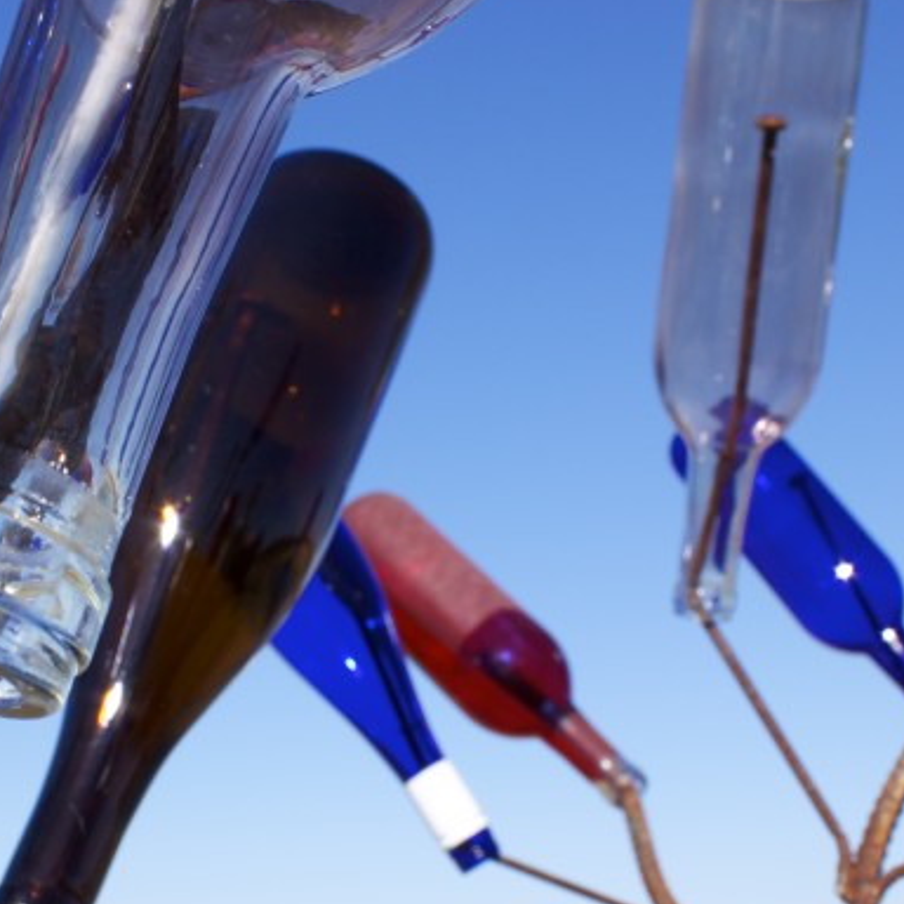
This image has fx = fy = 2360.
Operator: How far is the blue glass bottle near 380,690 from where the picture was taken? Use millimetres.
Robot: Looks like 1338 millimeters.
